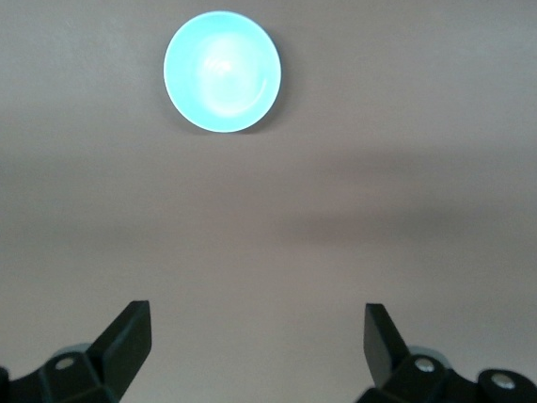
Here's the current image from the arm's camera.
Compute the left/right, up/down and forward/back components of the move to the blue bowl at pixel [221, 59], in the hand frame.

5.8 centimetres to the left, 16.3 centimetres up and 26.4 centimetres forward, gripper frame.

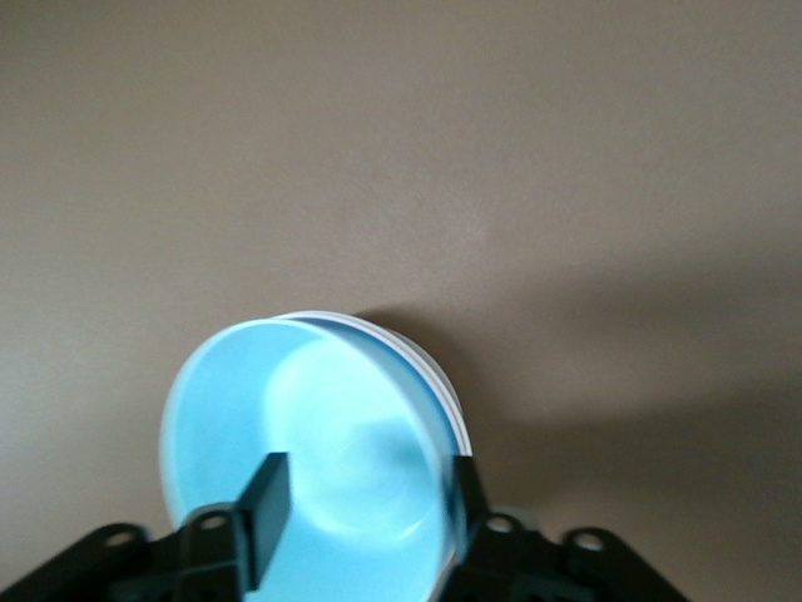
Compute the left/right, up/down and forward/back components of the move to the blue bowl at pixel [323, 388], in the hand frame.

2.4 centimetres to the left, 1.6 centimetres up and 5.4 centimetres forward, gripper frame.

